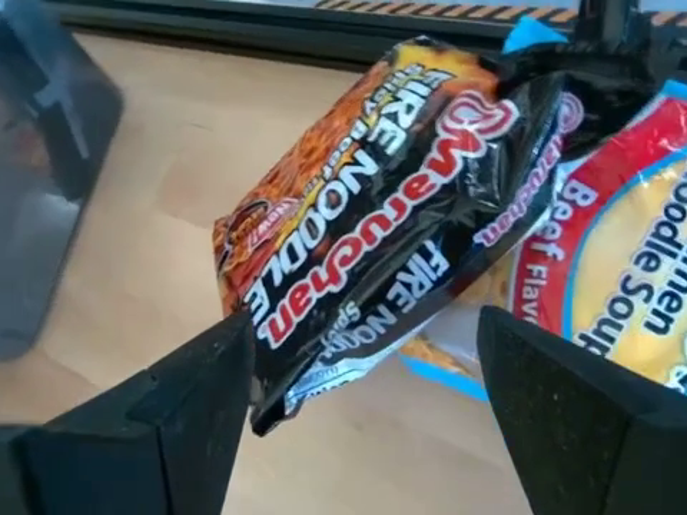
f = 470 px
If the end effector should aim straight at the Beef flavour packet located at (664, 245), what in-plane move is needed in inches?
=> 3.4 inches right; 0.5 inches up
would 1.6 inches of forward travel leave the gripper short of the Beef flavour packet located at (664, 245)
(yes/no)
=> no
